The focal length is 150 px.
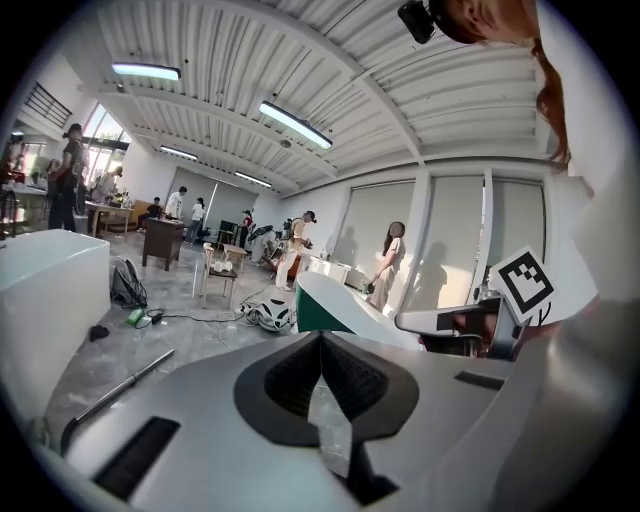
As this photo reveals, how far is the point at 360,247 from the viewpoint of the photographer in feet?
9.484

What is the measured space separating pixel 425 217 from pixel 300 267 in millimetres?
2470

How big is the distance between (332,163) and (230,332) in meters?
3.599

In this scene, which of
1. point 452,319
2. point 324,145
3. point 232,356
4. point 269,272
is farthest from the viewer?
point 269,272

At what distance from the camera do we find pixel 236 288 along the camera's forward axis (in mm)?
2257

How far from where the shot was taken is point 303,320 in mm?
1246

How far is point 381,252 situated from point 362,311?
1.400 metres

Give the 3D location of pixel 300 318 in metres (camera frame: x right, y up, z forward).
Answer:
(-0.167, -0.534, 1.276)

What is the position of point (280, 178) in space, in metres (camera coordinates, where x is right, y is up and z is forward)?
(-1.227, 2.510, 4.376)

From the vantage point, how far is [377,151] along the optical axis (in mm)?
2302

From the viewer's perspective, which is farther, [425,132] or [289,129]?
[289,129]

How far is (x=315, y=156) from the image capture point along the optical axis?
9.472 feet

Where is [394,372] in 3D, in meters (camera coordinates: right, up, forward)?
(0.035, -0.054, 0.057)

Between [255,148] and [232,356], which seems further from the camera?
[255,148]

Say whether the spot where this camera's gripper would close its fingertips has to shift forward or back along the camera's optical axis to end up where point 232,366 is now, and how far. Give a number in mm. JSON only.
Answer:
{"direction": "back", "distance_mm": 52}

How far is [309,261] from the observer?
9.745 feet

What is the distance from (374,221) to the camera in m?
2.742

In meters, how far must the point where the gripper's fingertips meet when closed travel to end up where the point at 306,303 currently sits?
1.168

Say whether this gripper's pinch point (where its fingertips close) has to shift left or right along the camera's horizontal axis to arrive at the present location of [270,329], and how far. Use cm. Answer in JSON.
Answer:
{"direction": "left", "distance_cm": 48.4}

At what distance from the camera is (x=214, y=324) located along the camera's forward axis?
4.054 feet

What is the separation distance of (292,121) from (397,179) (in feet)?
6.542

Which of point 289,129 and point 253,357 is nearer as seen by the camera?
point 253,357

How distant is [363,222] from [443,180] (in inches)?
63.31

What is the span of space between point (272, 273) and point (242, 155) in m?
3.431

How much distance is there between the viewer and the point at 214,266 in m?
1.499

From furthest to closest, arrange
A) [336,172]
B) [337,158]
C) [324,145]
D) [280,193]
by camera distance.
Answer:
[280,193]
[336,172]
[337,158]
[324,145]

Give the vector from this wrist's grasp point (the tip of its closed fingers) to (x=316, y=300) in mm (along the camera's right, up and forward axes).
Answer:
(-31, -279, 1045)
